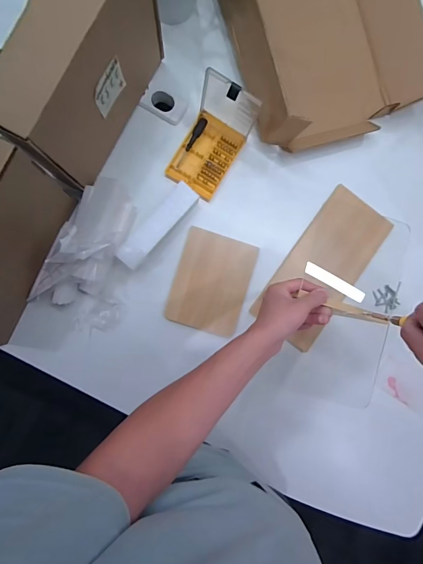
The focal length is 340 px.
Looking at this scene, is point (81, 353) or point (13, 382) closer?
point (81, 353)

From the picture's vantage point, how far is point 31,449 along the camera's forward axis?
156.4 centimetres

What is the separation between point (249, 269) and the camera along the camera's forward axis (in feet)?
2.384

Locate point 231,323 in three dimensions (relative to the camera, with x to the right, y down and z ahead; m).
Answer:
(0.041, 0.087, 0.706)

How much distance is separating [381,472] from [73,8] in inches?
39.15

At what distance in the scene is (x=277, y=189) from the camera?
0.751 m

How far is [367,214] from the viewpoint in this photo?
739 mm

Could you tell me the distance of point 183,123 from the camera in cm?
72.0

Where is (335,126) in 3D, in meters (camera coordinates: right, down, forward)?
(0.266, -0.334, 0.734)

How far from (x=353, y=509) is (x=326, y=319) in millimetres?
502

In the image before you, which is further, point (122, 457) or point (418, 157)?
point (418, 157)

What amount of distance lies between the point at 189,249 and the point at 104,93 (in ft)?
1.037

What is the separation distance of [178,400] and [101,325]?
14.53 inches

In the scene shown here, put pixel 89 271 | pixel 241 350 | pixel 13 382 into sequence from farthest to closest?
1. pixel 13 382
2. pixel 89 271
3. pixel 241 350

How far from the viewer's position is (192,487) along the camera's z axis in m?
0.409

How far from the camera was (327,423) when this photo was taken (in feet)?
2.478

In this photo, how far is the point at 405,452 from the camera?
0.756m

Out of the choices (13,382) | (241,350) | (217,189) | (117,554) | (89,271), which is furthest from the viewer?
(13,382)

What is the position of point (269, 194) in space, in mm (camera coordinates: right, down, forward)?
(129, -192, 751)

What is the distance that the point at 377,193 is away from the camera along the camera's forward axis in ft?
2.497

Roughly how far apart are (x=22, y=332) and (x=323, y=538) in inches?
61.46

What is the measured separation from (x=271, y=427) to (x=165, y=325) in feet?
1.063

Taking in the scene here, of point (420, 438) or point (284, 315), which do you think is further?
point (420, 438)
